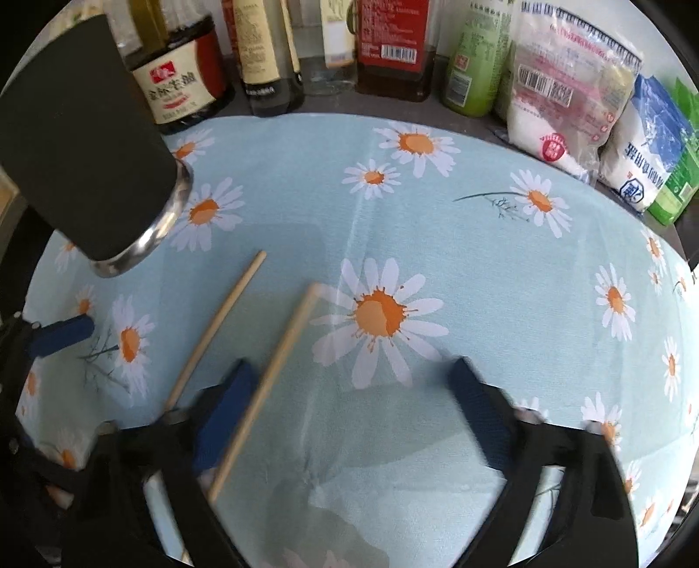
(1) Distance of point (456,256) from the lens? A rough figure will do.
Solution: 141 millimetres.
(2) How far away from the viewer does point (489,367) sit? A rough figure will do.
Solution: 117 millimetres.
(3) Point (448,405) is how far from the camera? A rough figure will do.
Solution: 111 millimetres.
